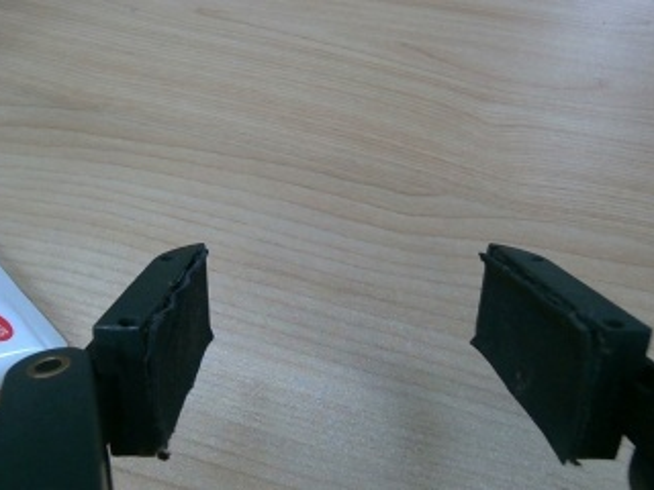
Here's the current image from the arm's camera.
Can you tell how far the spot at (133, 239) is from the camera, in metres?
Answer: 0.160 m
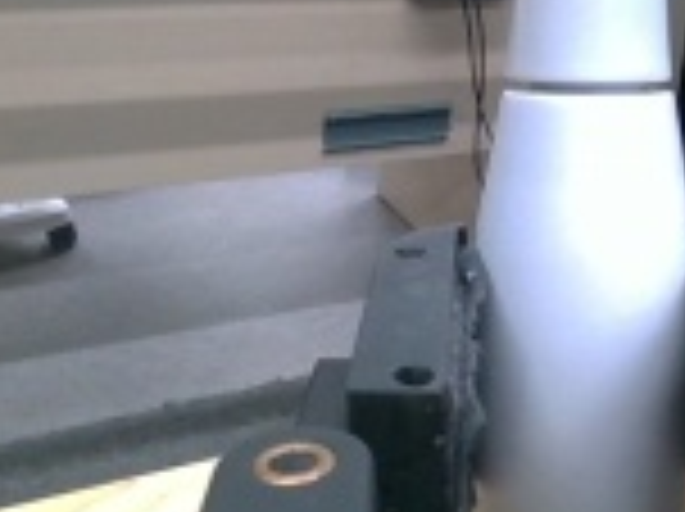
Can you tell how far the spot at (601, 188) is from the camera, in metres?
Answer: 0.092 m
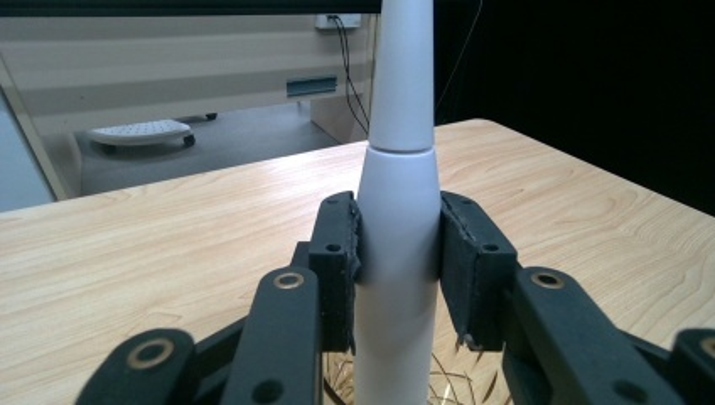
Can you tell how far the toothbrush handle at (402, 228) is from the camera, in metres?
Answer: 0.093 m
